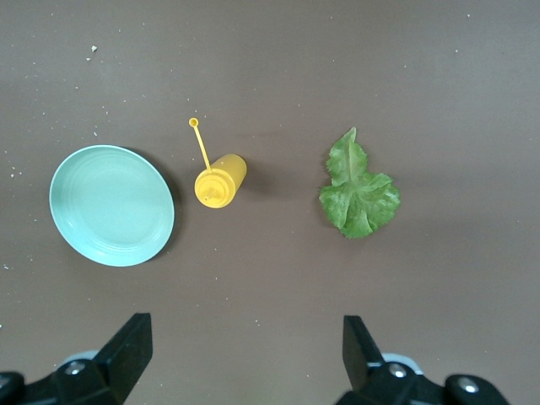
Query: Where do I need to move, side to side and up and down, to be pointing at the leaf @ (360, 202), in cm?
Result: 15.3 centimetres right, 2.2 centimetres up.
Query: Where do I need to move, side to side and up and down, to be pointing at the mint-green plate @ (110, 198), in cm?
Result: 24.8 centimetres left, 2.6 centimetres up.
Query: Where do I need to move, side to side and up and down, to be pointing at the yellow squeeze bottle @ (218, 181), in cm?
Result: 4.7 centimetres left, 6.1 centimetres up.
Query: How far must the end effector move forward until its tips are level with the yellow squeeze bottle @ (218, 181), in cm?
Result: Roughly 20.8 centimetres.
